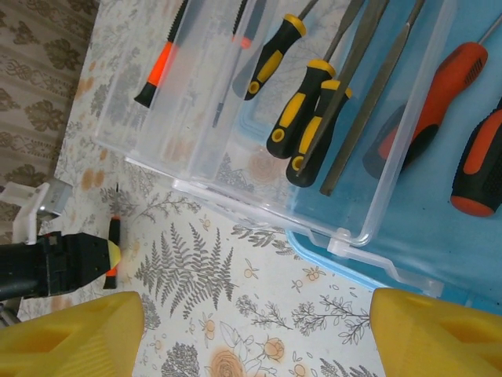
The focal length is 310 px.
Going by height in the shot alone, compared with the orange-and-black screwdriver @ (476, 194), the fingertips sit lower.
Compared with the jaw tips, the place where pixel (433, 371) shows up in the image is lower.
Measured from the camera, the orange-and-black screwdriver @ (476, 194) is 17 centimetres away.
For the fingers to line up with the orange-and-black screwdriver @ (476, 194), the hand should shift 12 centimetres to the right.
